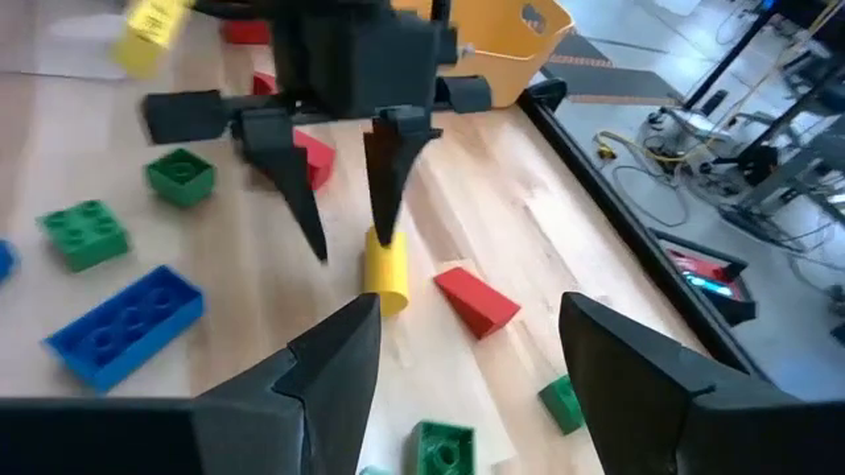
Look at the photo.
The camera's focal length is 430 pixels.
Prompt: Between the blue block at (103, 345) and the yellow plastic cylinder at (386, 259), which has the larger pixel column number, counting from the image's left edge: the blue block at (103, 345) or the yellow plastic cylinder at (386, 259)?
Response: The yellow plastic cylinder

Prompt: An arrow in the image starts at the yellow plastic cylinder at (386, 259) and ends at the blue block at (103, 345). Ignoring vertical movement, which way does it point, left or right?
Response: Left

Prompt: If you crop this photo from the top edge downward, is the blue block at (103, 345) the last of the two to be cut away, compared with the yellow plastic cylinder at (386, 259)?
Response: Yes

